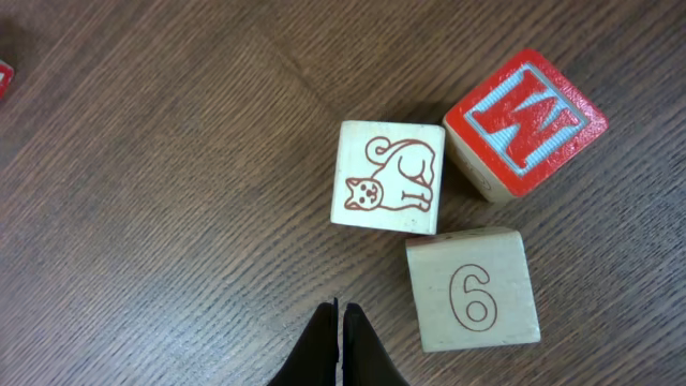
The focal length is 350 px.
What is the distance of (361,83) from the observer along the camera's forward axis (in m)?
0.13

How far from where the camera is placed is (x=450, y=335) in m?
0.09

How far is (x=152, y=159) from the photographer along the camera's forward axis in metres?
0.15

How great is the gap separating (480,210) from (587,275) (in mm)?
39

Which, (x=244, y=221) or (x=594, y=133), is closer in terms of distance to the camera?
(x=594, y=133)

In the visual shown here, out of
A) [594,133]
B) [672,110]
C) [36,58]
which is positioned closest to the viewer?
[594,133]

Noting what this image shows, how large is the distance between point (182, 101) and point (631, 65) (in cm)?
16.7

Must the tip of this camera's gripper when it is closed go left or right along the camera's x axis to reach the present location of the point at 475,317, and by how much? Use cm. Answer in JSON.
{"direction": "right", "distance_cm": 3.6}

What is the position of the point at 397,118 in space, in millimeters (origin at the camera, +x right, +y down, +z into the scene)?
(21, -27, 129)

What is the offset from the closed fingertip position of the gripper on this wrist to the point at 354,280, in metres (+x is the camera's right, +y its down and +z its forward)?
(0.006, -0.002, 0.033)

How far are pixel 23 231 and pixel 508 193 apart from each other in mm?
205

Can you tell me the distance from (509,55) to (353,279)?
9.8cm

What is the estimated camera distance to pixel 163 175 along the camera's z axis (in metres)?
0.15

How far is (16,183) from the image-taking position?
162mm

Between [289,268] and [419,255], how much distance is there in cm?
5.7

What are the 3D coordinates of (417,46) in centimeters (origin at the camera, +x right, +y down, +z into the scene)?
(2.9, -5.4, 12.9)

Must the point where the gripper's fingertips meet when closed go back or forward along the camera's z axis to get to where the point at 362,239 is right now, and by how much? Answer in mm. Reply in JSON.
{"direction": "forward", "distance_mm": 33}

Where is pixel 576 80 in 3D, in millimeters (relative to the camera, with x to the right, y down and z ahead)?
(81, -38, 117)

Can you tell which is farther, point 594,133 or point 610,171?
point 610,171

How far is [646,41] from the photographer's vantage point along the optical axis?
0.11 m

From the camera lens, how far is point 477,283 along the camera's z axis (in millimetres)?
91

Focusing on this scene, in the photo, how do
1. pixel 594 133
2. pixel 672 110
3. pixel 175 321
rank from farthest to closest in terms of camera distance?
1. pixel 175 321
2. pixel 672 110
3. pixel 594 133

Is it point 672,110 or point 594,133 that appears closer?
point 594,133

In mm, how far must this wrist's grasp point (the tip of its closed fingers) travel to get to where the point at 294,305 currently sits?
41

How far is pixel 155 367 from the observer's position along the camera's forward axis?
0.14 meters

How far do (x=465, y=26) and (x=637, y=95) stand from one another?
61 millimetres

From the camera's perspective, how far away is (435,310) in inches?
3.66
